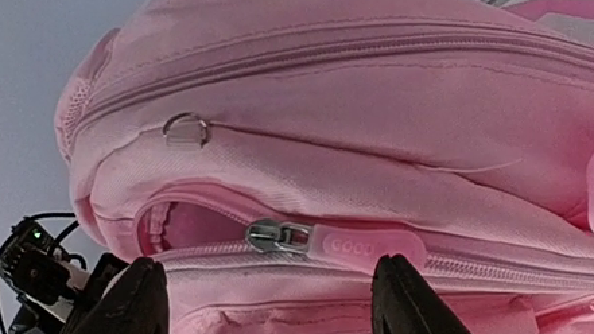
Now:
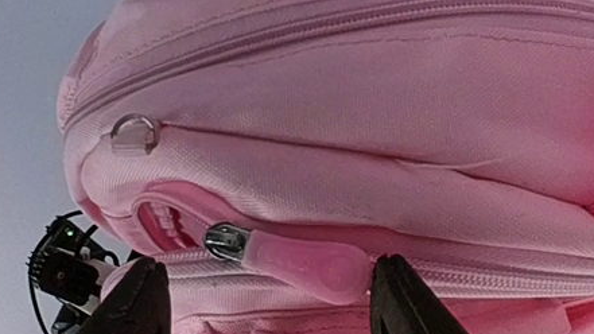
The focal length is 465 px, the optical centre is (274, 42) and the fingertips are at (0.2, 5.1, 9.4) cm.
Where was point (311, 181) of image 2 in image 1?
[347, 179]
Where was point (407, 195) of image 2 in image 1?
[423, 195]
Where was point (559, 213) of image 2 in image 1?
[541, 216]
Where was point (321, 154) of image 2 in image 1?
[353, 156]
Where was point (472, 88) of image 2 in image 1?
[472, 111]
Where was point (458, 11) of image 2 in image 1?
[465, 46]
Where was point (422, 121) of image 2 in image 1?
[436, 134]
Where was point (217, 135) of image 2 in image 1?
[262, 136]
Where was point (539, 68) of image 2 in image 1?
[528, 97]
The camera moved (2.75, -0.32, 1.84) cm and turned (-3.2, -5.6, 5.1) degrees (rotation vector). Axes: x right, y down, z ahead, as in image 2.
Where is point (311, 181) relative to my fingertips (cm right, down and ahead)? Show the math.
Same point in image 1: (347, 179)
Lens distortion: small
With the camera's turn undone = (347, 179) rotated by (3.2, 5.6, -5.1) degrees = (404, 145)
Shift in x = 404 - 311 = 93 px
Pixels from centre = 404 - 274 = 130 px
Depth = (focal length * move right - pixels from centre * move ahead) / shift = (465 * 2.75 - 130 * 1.84) / 93 = (1278.75 - 239.2) / 93 = 1039.55 / 93 = 11.2 cm
Right of the camera = (x - centre x) * depth / focal length = (311 - 274) * 11.2 / 465 = 0.9 cm
Down from the camera = (y - centre y) * depth / focal length = (181 - 42) * 11.2 / 465 = 3.3 cm
From the fingertips = (right, down, depth) - fingertips = (0.9, 3.3, 11.2) - (0.2, 5.1, 9.4) = (0.7, -1.8, 1.8) cm
If I closed now, would that point be between the fingertips? no
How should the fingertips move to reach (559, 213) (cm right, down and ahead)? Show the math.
Same point in image 1: (541, 216)
Lens distortion: too large to triangulate
Depth by eye ≈ 9.2 cm
Right of the camera ≈ 6.9 cm
Down from the camera ≈ 4.1 cm
From the fingertips = (right, down, depth) - fingertips = (6.9, 4.1, 9.2) - (0.2, 5.1, 9.4) = (6.7, -1.0, -0.2) cm
If I closed now, would that point be between the fingertips? no
